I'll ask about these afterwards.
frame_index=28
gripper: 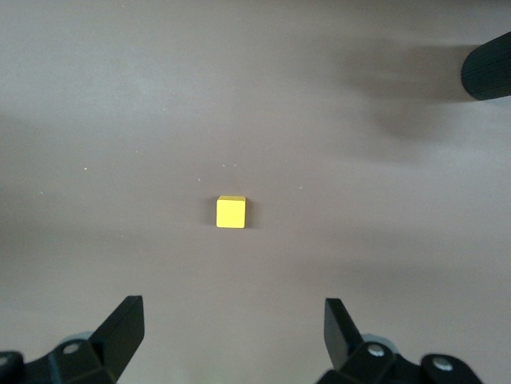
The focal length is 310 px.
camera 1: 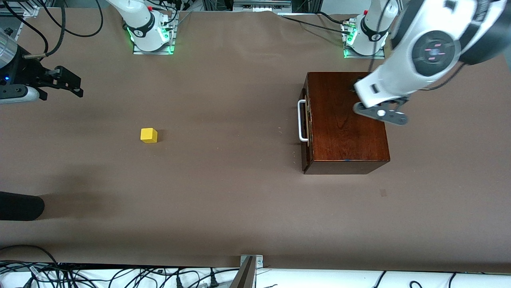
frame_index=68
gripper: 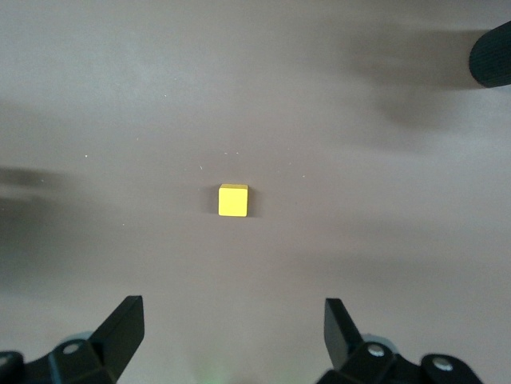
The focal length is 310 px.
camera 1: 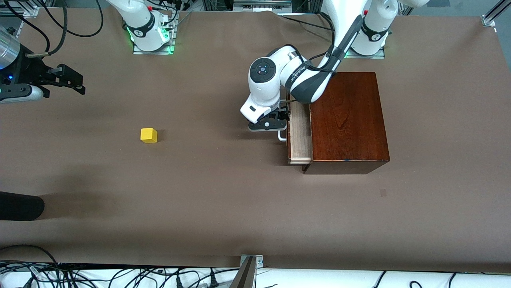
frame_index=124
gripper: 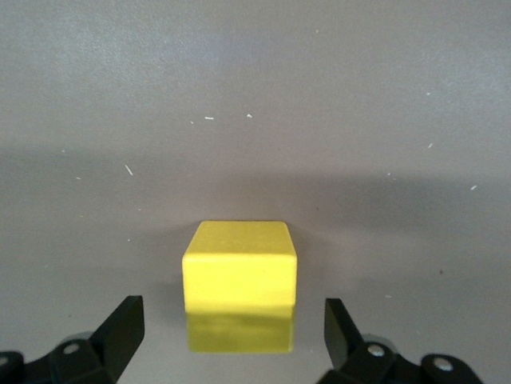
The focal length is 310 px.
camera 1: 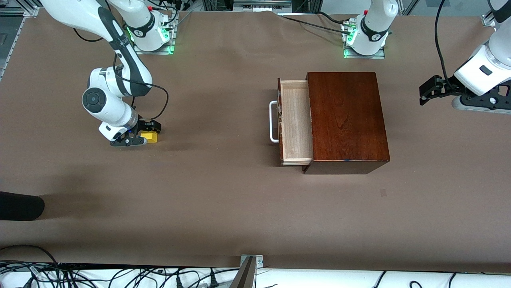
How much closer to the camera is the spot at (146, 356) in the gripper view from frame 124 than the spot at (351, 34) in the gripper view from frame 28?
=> 0.340 m
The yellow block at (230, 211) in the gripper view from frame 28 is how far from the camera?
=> ~0.546 m
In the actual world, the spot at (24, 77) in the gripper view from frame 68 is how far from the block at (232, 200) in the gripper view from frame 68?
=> ~0.443 m
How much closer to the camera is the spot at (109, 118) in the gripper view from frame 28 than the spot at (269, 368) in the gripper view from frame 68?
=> 0.089 m
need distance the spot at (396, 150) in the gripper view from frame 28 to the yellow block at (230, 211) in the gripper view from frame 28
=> ~0.326 m
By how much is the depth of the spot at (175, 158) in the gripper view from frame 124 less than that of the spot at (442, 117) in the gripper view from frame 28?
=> 0.390 m
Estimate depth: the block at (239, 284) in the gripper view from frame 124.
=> ~0.133 m
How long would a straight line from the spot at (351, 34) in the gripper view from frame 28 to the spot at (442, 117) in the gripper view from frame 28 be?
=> ~0.224 m
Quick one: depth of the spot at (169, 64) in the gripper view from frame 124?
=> ~0.159 m
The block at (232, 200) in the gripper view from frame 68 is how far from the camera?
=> ~0.542 m
